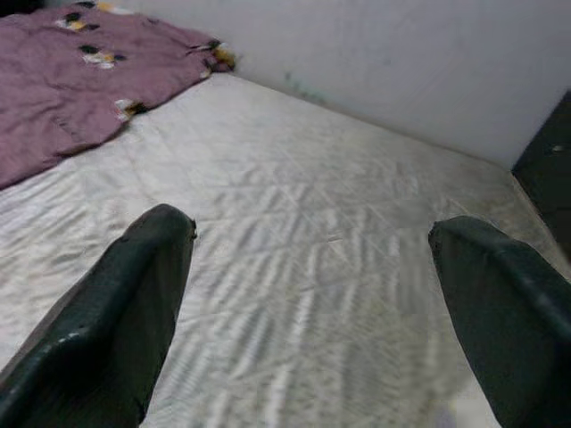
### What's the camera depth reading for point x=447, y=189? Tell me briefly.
Roughly 1.004 m from the viewpoint.

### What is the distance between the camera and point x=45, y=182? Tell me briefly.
0.630 m.

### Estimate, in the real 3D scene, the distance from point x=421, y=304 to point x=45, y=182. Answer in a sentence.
That's roughly 0.681 m.

